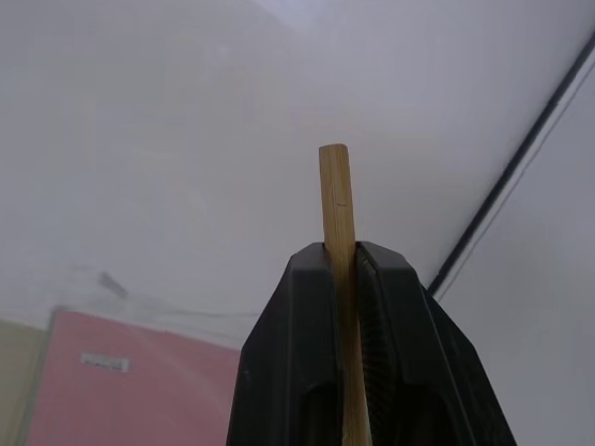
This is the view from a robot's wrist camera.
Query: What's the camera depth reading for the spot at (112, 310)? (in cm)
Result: 53.5
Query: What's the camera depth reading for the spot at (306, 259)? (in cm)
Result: 8.6
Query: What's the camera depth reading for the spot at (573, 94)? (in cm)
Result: 78.4
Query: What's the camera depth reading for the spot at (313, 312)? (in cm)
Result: 6.8
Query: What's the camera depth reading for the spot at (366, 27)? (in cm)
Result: 59.7
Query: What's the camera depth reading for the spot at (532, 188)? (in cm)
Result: 81.7
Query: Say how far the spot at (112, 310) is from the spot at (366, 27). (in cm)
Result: 51.3
